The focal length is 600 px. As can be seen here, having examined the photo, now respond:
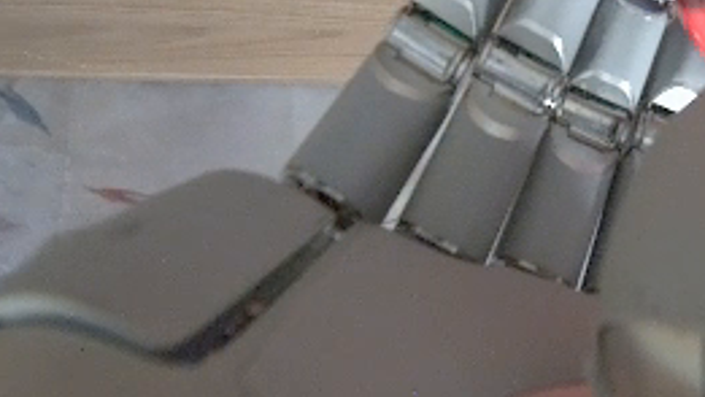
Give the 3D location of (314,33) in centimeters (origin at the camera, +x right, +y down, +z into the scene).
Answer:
(-2.0, -9.4, 38.9)

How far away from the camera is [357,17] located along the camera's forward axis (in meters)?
0.359

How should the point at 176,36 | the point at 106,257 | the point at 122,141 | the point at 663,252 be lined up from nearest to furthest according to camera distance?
the point at 663,252
the point at 106,257
the point at 176,36
the point at 122,141

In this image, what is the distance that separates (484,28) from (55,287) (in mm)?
67

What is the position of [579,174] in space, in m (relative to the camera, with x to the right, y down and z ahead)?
(0.040, -0.004, 0.101)

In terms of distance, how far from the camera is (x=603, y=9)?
99 mm

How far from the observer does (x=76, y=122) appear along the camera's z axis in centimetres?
52.3

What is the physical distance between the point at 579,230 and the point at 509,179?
0.015 meters

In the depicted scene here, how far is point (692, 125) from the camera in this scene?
5.4cm

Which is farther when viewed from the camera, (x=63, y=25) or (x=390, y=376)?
(x=63, y=25)

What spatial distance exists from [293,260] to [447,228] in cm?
2.9

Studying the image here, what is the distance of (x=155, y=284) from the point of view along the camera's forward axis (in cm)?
7.2

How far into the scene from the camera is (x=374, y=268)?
7.5 cm

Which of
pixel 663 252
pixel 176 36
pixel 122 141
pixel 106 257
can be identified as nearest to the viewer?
pixel 663 252

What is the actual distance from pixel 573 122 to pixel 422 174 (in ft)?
0.093

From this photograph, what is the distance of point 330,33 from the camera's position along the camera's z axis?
1.266 feet

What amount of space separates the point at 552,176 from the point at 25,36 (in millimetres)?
432

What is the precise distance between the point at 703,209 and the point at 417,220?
5.5cm

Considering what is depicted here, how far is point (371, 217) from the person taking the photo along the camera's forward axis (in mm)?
97

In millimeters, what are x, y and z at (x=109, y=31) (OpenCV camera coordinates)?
(-138, -97, 430)

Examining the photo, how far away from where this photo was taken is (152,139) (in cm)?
50.5

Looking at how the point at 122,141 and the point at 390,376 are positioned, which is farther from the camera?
the point at 122,141
